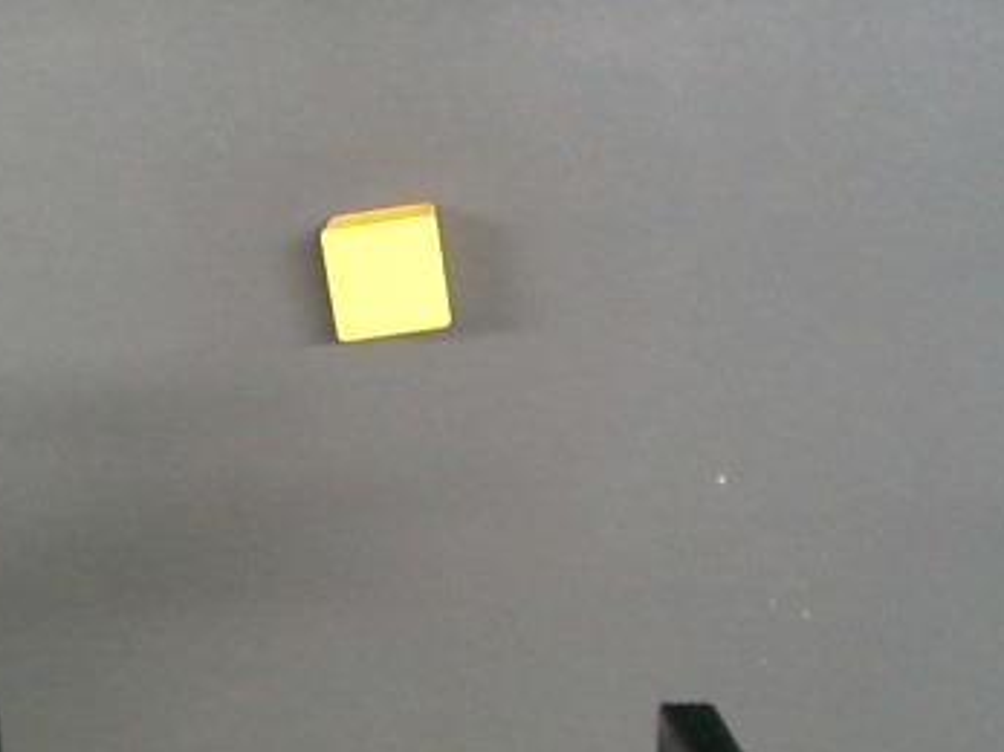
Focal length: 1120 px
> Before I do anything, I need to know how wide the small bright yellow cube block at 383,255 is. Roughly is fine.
About 5 cm, judging by the image.
